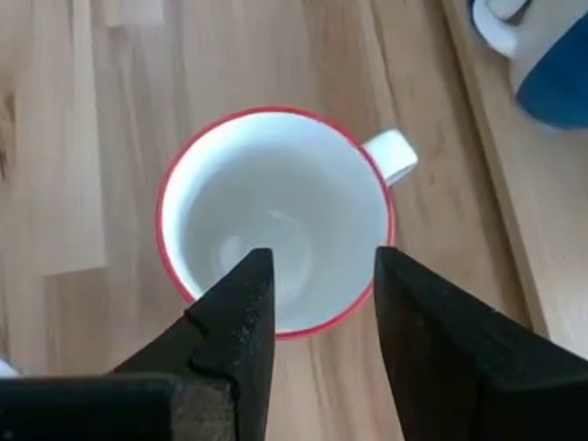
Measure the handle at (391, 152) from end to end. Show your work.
True size ~ 1.9 cm
Opposite edges: (380, 135), (405, 175)
Apparent size = sqrt((405 - 380)**2 + (175 - 135)**2) = 47 px
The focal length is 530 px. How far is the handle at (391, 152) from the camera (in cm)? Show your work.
Distance = focal length * true size / apparent size = 530 * 1.9 / 47 = 21.4 cm
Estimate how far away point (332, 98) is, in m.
0.32
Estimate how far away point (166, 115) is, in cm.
30.3
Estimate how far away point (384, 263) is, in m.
0.10
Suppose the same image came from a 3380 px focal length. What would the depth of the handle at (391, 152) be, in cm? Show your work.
Distance = focal length * true size / apparent size = 3380 * 1.9 / 47 = 136.6 cm
